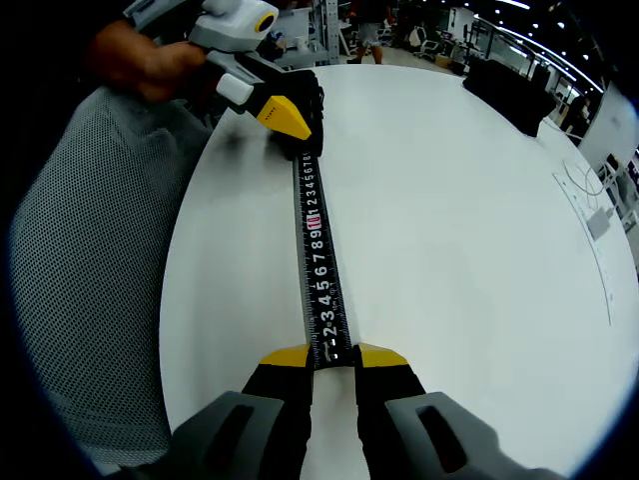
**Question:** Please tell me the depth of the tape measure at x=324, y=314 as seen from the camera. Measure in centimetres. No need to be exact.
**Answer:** Around 12 cm

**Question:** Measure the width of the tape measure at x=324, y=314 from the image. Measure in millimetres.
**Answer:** Around 24 mm

